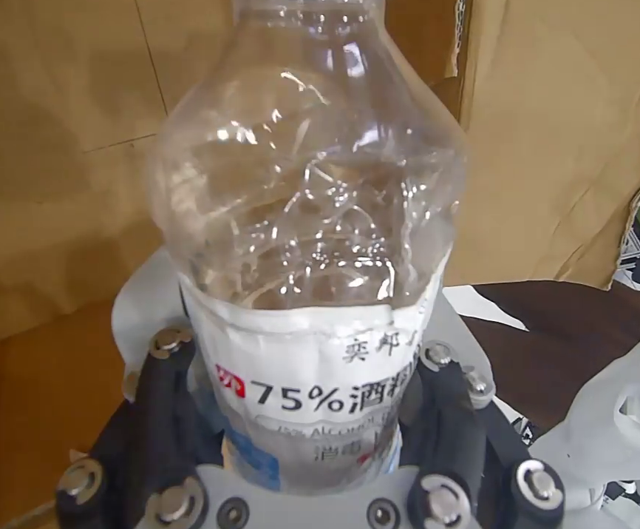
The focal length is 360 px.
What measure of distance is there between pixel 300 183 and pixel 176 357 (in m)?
0.057

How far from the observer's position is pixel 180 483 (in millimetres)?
61

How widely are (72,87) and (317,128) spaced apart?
0.739 feet

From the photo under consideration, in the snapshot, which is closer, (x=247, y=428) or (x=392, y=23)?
(x=247, y=428)

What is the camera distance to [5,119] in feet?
0.648

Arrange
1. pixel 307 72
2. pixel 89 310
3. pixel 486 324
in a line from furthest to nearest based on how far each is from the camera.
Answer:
1. pixel 486 324
2. pixel 89 310
3. pixel 307 72

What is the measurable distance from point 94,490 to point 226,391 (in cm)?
3.2

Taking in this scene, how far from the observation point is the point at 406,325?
7.8 cm

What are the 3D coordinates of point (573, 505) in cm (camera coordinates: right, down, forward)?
(32.8, 31.2, 43.6)

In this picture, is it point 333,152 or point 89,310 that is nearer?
point 333,152

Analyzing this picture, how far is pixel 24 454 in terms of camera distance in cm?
16.4

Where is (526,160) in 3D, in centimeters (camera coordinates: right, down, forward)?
(11.9, -6.0, 20.3)

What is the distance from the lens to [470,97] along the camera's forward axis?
0.602 ft

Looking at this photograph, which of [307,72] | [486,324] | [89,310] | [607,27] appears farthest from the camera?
[486,324]

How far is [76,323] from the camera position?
25.4 centimetres

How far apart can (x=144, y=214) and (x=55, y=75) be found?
0.102 metres

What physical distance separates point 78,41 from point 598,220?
342 mm

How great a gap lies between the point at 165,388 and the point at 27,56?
0.229m

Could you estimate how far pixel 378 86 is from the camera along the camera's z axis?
0.232ft

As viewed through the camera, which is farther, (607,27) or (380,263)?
(607,27)

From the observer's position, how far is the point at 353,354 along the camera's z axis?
7.4 cm

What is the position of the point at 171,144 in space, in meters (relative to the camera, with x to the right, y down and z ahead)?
(-0.031, -0.025, 0.073)

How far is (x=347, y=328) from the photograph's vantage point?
0.071 metres
